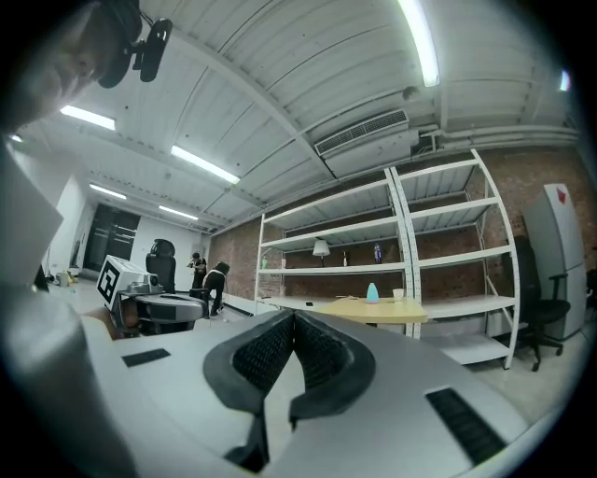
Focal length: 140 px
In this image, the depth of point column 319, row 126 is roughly 1.64 metres.
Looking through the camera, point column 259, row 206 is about 3.58 metres away.
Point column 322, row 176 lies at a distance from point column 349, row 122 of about 1.21 metres.
